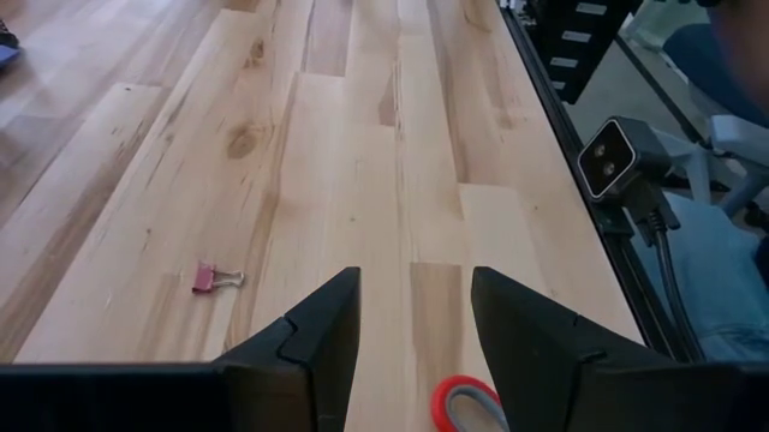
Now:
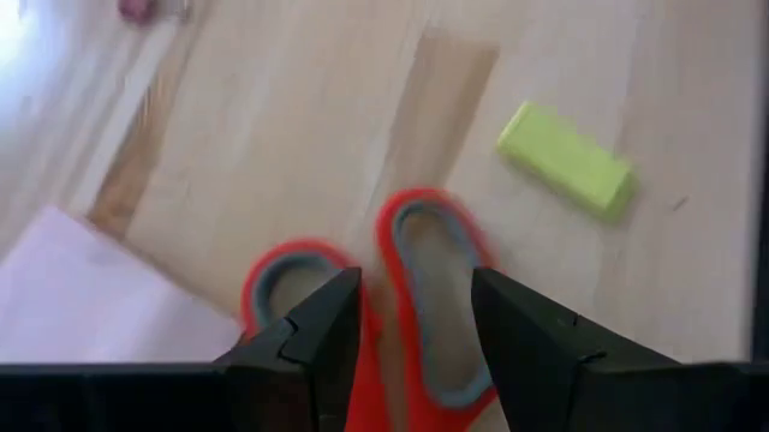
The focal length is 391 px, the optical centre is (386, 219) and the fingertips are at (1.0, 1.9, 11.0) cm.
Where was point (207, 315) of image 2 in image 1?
out of view
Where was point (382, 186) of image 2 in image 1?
[421, 384]
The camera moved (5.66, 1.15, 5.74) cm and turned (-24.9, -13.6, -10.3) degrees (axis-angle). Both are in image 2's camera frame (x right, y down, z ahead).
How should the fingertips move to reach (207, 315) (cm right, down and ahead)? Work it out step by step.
In image 1: out of view, so can't triangulate
Depth ≈ 12.2 cm
Right of the camera = (x − centre x) × depth / focal length = (207 − 386) × 12.2 / 391 = -5.6 cm
Down from the camera = (y − centre y) × depth / focal length = (315 − 219) × 12.2 / 391 = 3.0 cm
Offset = (right, down, depth) − fingertips = (-5.6, 3.0, 12.2) − (1.0, 1.9, 11.0) = (-6.6, 1.1, 1.2) cm
Between the fingers? no
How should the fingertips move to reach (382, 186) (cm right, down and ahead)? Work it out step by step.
In image 1: (421, 384)
Lens distortion: small
With the camera's turn undone = (421, 384) rotated by (24.9, 13.6, 10.3) degrees = (498, 220)
Disparity in x = 498 − 382 = 116 px
Pixels from centre = 498 − 386 = 112 px
Depth = (focal length × move right − pixels from centre × move ahead) / disparity = (391 × 5.66 − 112 × 5.74) / 116 = (2213.06 − 642.88) / 116 = 1570.18 / 116 = 13.5 cm
Right of the camera = (x − centre x) × depth / focal length = (382 − 386) × 13.5 / 391 = -0.1 cm
Down from the camera = (y − centre y) × depth / focal length = (186 − 219) × 13.5 / 391 = -1.1 cm
Offset = (right, down, depth) − fingertips = (-0.1, -1.1, 13.5) − (1.0, 1.9, 11.0) = (-1.1, -3.0, 2.5) cm
Between the fingers? no
